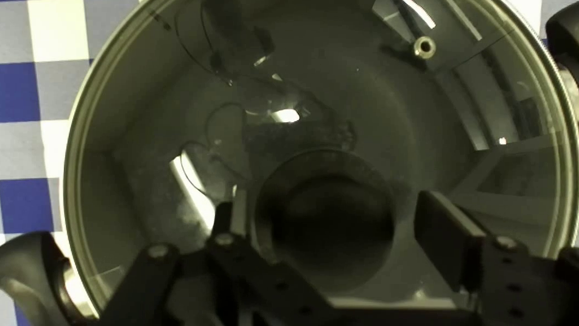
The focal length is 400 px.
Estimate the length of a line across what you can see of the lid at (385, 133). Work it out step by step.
Actual size ≈ 24.1 cm
Edges: (70, 139), (575, 130)
Size in pixels = √((575 − 70)² + (139 − 130)²) = 505 px
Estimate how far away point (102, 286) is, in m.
0.211
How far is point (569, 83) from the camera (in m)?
0.192
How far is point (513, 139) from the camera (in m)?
0.223
